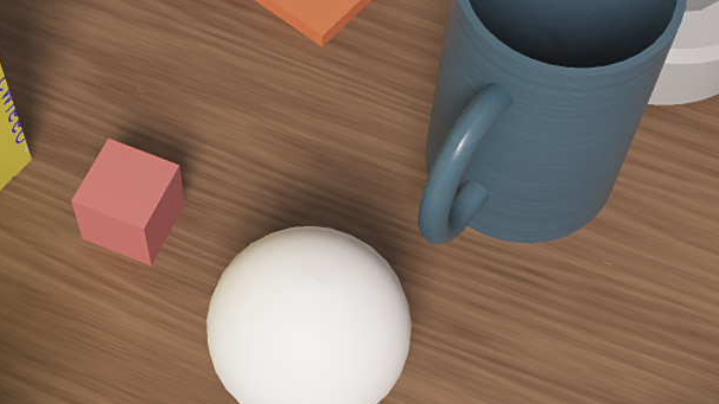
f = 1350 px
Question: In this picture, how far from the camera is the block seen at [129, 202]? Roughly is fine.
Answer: Its depth is about 47 cm.

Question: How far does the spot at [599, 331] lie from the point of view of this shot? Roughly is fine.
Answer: Approximately 48 cm.

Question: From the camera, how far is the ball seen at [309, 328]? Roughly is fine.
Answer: Depth: 41 cm.

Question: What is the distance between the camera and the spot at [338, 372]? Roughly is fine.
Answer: Looks like 41 cm.

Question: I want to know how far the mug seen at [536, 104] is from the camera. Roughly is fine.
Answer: 42 cm, roughly.

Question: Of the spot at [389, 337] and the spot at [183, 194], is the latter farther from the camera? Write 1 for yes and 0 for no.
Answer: 1

